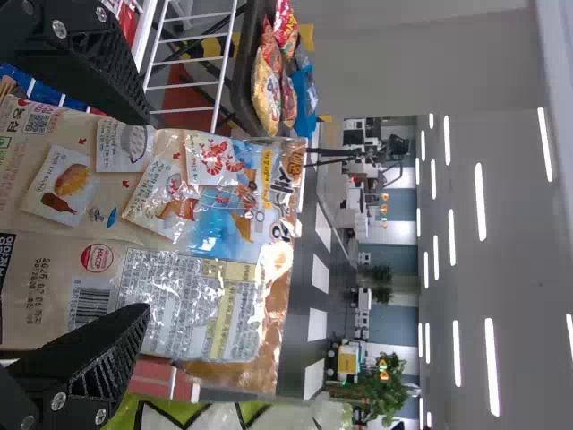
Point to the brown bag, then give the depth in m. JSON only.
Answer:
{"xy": [192, 219], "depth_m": 0.192}

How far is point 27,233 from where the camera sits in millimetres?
178

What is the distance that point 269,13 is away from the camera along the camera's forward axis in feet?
3.951

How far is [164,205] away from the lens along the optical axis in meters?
0.190

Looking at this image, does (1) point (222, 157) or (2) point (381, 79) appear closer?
(1) point (222, 157)

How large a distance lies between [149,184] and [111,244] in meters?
0.037

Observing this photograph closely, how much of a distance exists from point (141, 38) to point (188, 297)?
290 millimetres

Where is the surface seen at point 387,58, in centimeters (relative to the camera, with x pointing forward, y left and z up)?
(186.5, -51.4, 82.2)

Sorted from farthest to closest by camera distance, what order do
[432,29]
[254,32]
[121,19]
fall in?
[432,29] → [254,32] → [121,19]

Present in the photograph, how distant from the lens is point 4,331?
173 millimetres

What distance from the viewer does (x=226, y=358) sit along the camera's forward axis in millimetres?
185

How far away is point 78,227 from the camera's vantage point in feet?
0.596

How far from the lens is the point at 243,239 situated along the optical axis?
0.643ft

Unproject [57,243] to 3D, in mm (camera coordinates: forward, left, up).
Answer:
(179, 119, -16)

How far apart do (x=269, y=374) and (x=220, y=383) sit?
2.6 cm

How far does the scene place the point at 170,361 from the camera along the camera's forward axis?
18.6 centimetres

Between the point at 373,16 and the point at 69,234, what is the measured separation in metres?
1.832

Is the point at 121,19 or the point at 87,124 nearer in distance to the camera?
the point at 87,124
